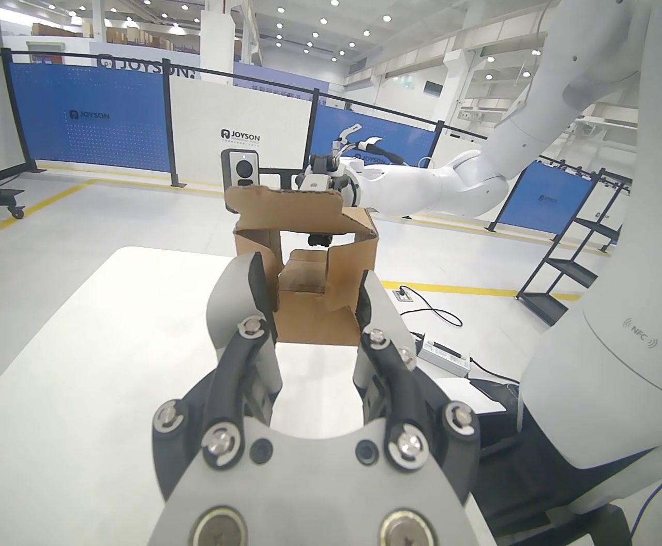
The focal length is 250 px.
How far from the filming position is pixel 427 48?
13.967 feet

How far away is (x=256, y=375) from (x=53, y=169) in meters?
3.897

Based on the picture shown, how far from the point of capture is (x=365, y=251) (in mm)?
130

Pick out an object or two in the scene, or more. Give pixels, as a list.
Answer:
- brown corrugated cardboard carton [305,214]

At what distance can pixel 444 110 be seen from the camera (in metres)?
4.120

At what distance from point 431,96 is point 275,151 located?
3.868m

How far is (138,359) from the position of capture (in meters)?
0.348

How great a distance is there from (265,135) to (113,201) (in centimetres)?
156.5

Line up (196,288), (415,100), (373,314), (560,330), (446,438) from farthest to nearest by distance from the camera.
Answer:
(415,100) > (196,288) > (560,330) > (373,314) > (446,438)

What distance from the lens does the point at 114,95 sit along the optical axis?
216.1cm

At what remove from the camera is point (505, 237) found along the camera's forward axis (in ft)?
11.080

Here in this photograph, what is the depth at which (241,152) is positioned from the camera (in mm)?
253

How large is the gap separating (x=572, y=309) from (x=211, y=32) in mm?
4704

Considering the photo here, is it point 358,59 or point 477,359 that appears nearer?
point 477,359

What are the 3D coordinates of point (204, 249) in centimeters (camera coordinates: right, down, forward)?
(-79.0, -19.4, 173.8)

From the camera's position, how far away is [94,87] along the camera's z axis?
209.9 centimetres

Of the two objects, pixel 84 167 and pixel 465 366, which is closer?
pixel 465 366

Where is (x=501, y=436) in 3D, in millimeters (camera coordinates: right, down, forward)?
(509, 435, 642)
